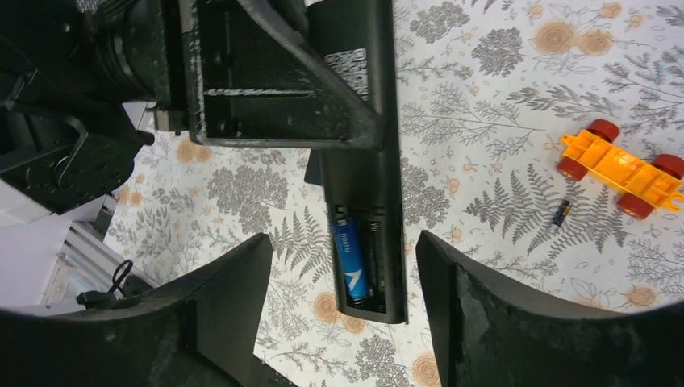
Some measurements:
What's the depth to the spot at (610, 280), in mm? 349 mm
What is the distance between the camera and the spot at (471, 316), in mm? 85 mm
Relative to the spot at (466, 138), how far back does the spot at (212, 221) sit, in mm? 135 mm
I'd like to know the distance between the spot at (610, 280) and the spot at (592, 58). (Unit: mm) 239 mm
